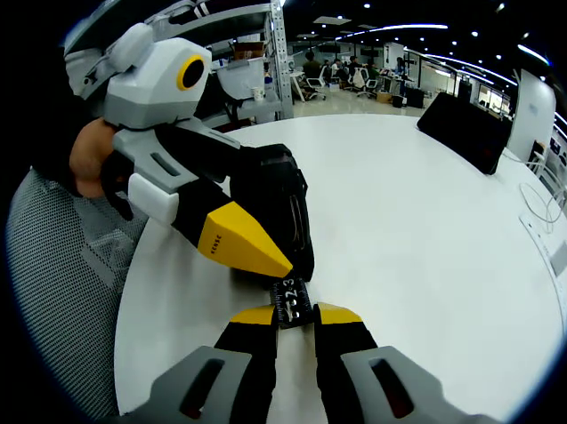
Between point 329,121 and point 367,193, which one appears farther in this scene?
point 329,121

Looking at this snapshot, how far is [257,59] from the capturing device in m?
0.84

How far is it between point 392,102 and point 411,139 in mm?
4401

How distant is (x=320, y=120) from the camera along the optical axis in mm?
399

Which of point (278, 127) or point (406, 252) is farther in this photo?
point (278, 127)

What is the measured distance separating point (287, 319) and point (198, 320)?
0.07 meters

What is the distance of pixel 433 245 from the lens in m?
0.13

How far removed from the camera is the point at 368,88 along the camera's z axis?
3687 mm

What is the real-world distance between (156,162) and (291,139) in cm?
27.2

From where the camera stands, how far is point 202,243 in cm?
9.1

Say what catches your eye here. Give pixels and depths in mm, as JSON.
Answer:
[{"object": "blade", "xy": [290, 303], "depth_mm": 112}]

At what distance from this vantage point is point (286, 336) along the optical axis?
10.6 cm

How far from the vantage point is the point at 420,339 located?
0.08 m

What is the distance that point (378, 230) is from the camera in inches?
6.22

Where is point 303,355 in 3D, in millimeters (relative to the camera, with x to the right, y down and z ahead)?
(12, 91, 95)

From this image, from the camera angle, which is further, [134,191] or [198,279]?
[198,279]

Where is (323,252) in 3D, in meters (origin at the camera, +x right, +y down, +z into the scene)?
(0.033, 0.033, 0.151)

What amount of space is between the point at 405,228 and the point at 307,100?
4.50 metres
